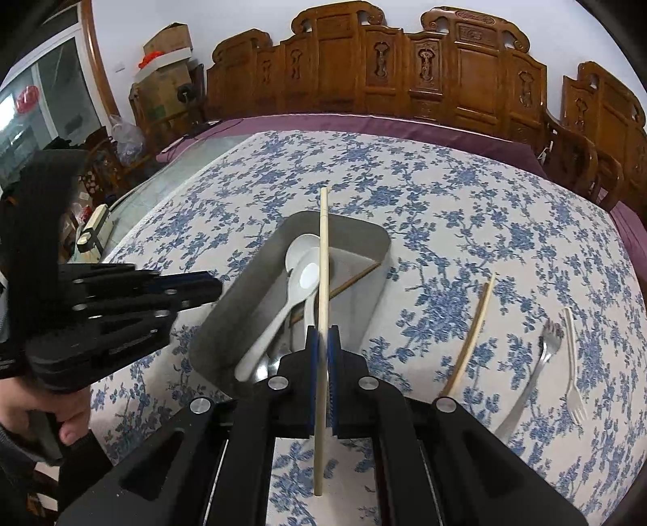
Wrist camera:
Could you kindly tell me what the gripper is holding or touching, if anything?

The gripper is holding a pale, thin stick that looks like a wooden chopstick.

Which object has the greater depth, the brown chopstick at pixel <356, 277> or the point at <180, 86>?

the point at <180, 86>

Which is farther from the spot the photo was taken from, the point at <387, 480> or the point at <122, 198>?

the point at <122, 198>

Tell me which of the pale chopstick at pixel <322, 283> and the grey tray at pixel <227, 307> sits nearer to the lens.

the pale chopstick

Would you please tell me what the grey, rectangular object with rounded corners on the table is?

It is a tray with utensils in it.

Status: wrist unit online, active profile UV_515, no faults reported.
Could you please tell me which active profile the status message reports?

The active profile is UV_515.

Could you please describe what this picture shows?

A black gripper is working over a table with a blue and white floral cloth, where utensils lie in and around a container, with carved wooden seating behind.

